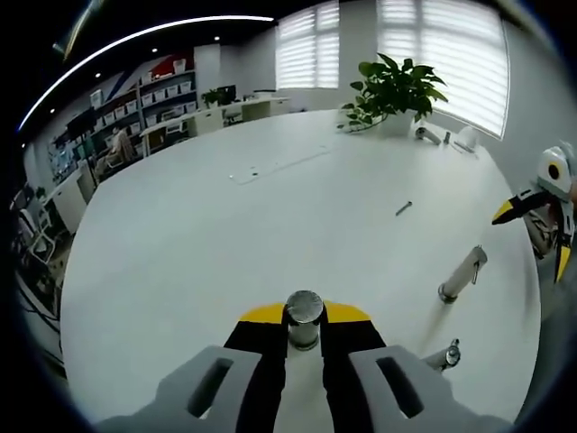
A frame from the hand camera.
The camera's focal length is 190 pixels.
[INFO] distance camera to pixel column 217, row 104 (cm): 251.6
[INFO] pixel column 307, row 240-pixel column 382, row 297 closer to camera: pixel column 382, row 297
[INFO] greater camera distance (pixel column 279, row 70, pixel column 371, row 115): pixel column 279, row 70
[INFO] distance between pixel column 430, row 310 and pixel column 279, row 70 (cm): 433.1
